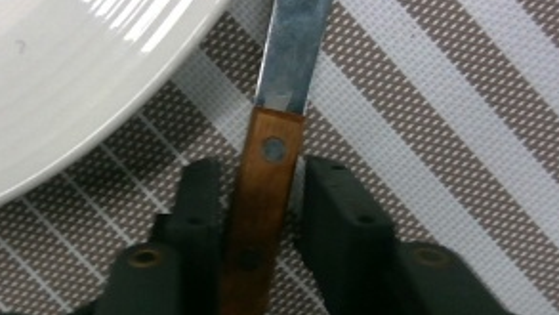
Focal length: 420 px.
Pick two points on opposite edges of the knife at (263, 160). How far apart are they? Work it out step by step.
True size ≈ 1.2 cm
Edges: (241, 156), (294, 167)
Apparent size = √((294 − 241)² + (167 − 156)²) = 54 px
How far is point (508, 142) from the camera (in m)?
0.115
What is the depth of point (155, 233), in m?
0.087
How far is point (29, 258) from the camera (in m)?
0.119
